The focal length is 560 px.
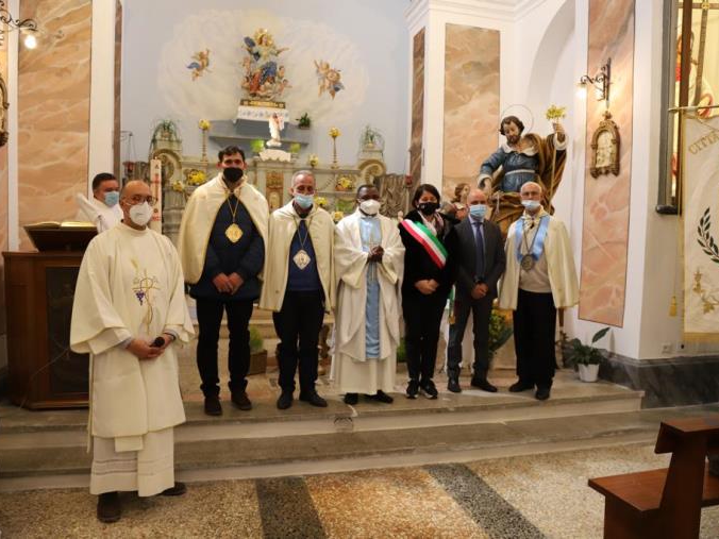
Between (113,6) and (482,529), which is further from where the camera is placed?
(113,6)

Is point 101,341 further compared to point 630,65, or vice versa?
point 630,65

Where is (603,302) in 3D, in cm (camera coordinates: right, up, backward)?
(244, -33, -565)

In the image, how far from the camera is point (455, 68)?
28.5ft

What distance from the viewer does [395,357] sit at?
4.38m

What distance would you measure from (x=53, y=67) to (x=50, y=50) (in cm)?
16

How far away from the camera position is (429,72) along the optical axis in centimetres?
863

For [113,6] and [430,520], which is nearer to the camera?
[430,520]

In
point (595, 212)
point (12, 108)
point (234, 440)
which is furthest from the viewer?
point (595, 212)

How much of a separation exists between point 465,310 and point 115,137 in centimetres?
426

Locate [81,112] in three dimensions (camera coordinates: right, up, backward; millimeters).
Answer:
(-2637, 1491, -5254)

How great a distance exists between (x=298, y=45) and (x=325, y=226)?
26.9 feet

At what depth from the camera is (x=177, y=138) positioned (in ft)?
33.2

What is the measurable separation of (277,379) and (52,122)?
3176 mm

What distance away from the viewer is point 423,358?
181 inches

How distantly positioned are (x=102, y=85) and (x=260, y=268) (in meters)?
2.87

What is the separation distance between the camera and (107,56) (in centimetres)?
537

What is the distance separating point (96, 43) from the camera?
17.5ft

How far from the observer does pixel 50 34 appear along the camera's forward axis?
5.16 meters

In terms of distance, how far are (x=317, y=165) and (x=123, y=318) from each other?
24.9 ft

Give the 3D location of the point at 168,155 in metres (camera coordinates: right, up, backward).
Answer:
(-3.23, 1.92, -9.40)

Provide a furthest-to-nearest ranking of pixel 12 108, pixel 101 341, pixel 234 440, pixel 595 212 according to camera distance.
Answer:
pixel 595 212, pixel 12 108, pixel 234 440, pixel 101 341

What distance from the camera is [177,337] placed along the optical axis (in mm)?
3094
